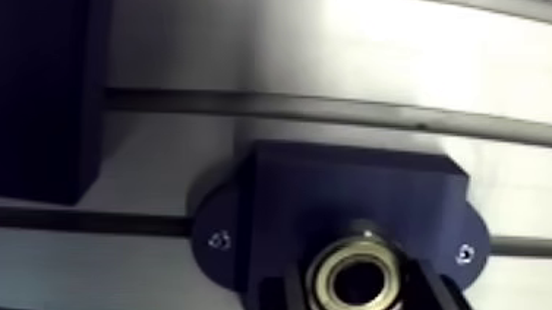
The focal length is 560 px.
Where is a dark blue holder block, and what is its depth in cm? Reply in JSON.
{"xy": [303, 189], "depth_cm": 18.6}
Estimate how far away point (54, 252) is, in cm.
22.4
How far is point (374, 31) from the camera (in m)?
0.189
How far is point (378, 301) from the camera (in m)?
0.175
